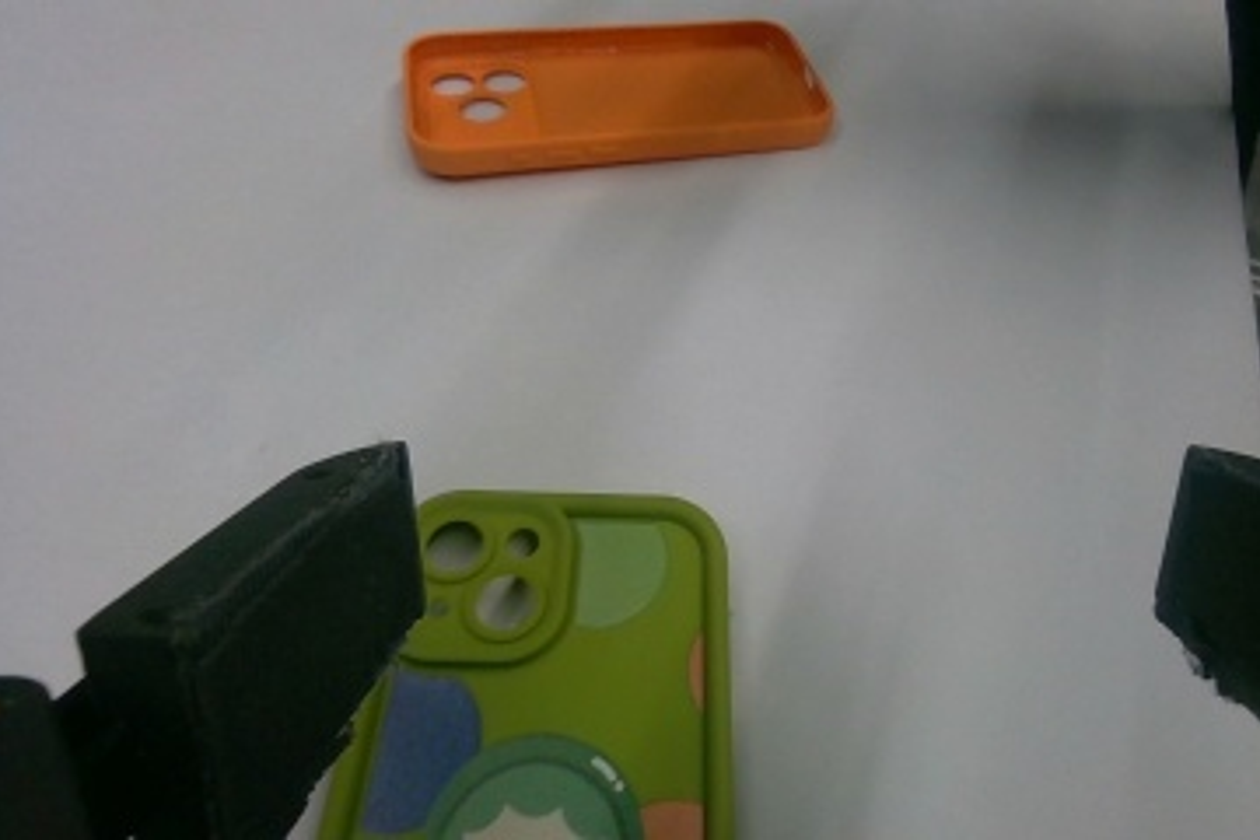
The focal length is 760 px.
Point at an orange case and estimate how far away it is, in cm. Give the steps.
Position in the image: (526, 96)
Opposite edges: (406, 106), (822, 89)
Size in pixels = √((822 - 406)² + (106 - 89)²) = 416 px
Real size ≈ 15.6 cm
Depth = focal length · real size / size in pixels = 760 · 15.6 / 416 = 28.5 cm
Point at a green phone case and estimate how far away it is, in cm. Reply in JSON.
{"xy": [544, 722], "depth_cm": 15.0}
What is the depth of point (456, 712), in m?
0.150
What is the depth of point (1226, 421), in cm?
22.5
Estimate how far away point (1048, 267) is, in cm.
25.7
